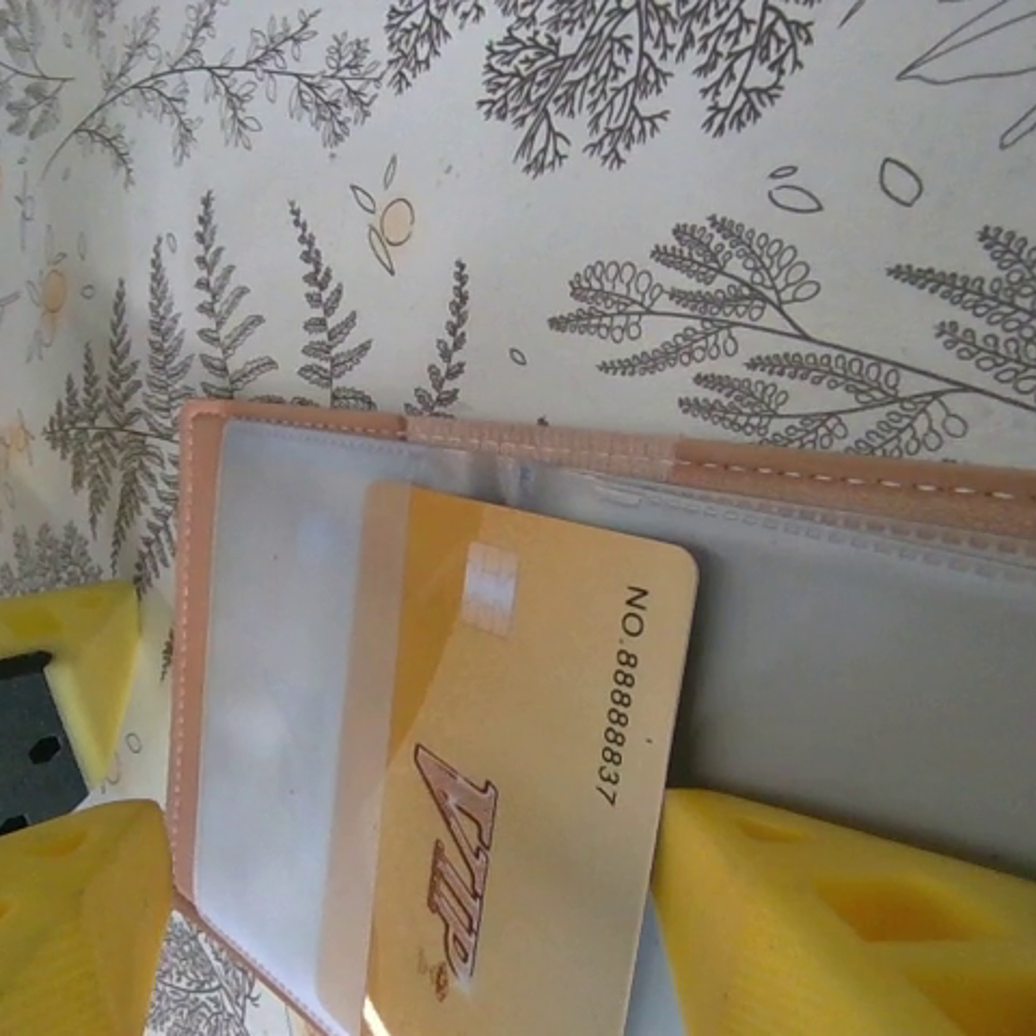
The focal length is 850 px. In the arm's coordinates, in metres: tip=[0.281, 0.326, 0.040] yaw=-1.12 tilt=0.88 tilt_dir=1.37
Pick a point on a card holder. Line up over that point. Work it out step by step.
Card holder: at (883, 685)
Spot straight below the gripper: (518, 800)
Offset right in the image: about 0.042 m
Offset up in the image: about 0.018 m
Image right, in the arm's axes = (cos(yaw), sin(yaw)) = (cos(-1.12), sin(-1.12)) = (0.436, -0.900)
Image up, in the arm's axes = (-sin(yaw), cos(yaw)) = (0.900, 0.436)
Move = offset right * image right + offset up * image up = 0.042 * (0.436, -0.900) + 0.018 * (0.900, 0.436) = (0.035, -0.030) m
Goal = tip + move = (0.281, 0.326) + (0.035, -0.030) = (0.316, 0.296) m
Length of the move = sqrt(0.035^2 + (-0.030)^2) = 0.046 m
Lined up before the move (within 0.02 m)? 0.046 >= 0.02, so no
